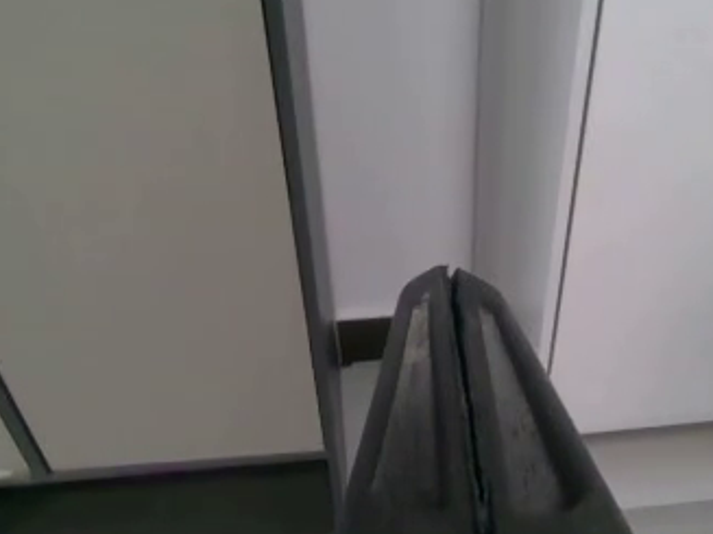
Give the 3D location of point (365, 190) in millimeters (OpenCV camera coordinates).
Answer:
(10, -74, 707)

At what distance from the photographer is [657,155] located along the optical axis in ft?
1.377

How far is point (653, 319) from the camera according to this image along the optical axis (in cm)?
49.2

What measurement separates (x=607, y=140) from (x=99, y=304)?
1.086ft

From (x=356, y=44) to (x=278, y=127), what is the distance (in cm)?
25.4

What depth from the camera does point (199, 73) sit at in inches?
15.30

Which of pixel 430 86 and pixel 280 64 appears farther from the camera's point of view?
pixel 430 86

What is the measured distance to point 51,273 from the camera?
45.3 centimetres

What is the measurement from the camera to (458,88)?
0.652 m

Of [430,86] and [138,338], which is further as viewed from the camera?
[430,86]

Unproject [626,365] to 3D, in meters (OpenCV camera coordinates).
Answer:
(0.202, 0.073, 0.515)

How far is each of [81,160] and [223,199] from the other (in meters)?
0.080

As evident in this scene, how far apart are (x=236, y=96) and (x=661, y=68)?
23.3 centimetres

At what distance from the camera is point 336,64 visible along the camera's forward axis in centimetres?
63.6

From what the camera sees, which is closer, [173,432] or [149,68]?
[149,68]

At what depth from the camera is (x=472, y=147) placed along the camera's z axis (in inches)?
26.87

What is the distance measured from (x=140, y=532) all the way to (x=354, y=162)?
1.284 ft

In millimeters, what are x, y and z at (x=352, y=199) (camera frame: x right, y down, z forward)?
(-3, -65, 711)

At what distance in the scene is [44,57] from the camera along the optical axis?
38.3cm

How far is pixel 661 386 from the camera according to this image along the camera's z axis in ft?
1.741

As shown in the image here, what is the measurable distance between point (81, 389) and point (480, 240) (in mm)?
384
